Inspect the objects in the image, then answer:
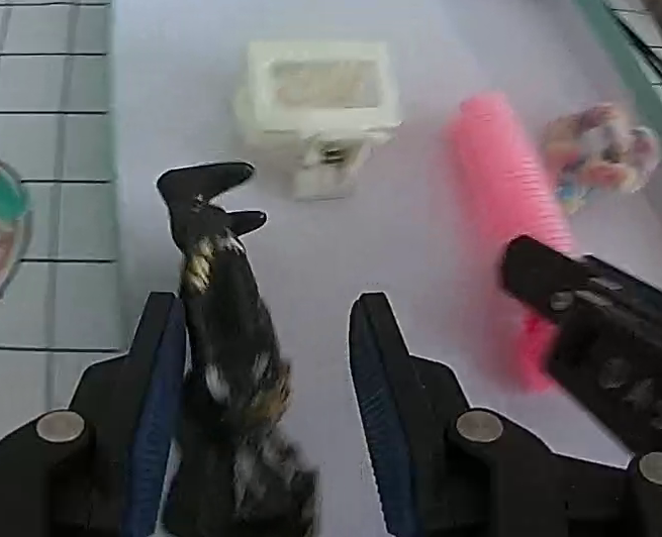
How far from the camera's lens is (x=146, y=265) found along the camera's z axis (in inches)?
7.27

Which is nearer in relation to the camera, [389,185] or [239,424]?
[239,424]

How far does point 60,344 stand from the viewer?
0.171 metres

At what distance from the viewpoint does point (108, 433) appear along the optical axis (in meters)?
0.085

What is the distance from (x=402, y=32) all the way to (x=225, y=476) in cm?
21.2

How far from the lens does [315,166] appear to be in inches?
7.82

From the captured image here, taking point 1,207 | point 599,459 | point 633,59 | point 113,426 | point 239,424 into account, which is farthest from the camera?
point 633,59

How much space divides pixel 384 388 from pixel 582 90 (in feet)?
0.769

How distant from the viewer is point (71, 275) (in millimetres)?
180

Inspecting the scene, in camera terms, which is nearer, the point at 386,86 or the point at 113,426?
the point at 113,426

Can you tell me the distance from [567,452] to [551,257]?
0.073 m

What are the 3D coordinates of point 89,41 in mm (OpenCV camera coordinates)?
(-95, -87, 218)

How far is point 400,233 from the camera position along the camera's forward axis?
0.215 metres

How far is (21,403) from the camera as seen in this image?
0.526ft

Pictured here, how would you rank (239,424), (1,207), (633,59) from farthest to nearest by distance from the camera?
(633,59)
(1,207)
(239,424)

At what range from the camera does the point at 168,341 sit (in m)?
0.108

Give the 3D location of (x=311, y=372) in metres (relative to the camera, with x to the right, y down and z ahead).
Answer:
(-0.005, 0.032, 0.186)

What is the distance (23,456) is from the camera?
76mm

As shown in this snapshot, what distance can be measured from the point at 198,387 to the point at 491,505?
61mm

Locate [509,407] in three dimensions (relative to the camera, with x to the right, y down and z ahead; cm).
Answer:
(5.9, 4.7, 19.8)

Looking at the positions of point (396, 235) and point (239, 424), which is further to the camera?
point (396, 235)
